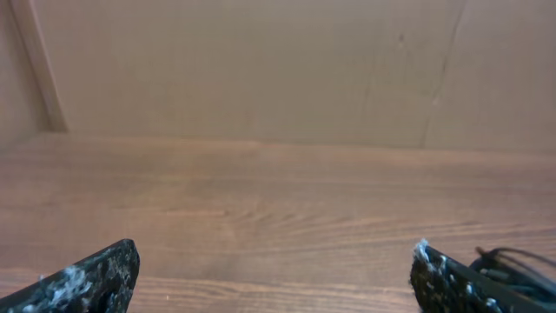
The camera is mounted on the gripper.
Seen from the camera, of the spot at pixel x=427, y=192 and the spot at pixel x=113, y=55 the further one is the spot at pixel x=113, y=55.
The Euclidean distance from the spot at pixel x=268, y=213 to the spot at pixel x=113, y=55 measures 46cm.
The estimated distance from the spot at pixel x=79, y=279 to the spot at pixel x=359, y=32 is 58cm.
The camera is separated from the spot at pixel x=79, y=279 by 7cm.
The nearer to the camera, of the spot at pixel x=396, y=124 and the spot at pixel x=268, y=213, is the spot at pixel x=268, y=213.
